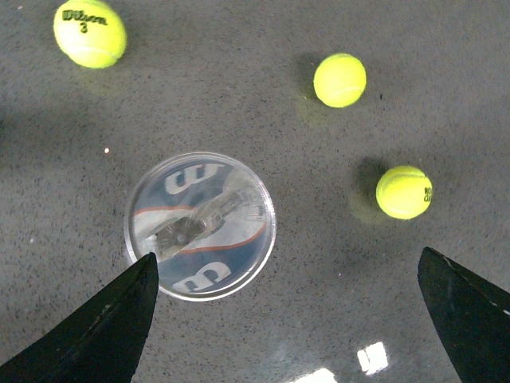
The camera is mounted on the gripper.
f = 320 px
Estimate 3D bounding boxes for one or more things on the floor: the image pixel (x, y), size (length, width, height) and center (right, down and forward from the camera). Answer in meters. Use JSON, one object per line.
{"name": "yellow tennis ball", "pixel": [404, 192], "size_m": [0.060, 0.060, 0.066], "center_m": [0.173, 0.006, 0.399]}
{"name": "yellow tennis ball", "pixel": [340, 80], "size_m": [0.060, 0.057, 0.060], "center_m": [0.105, -0.137, 0.419]}

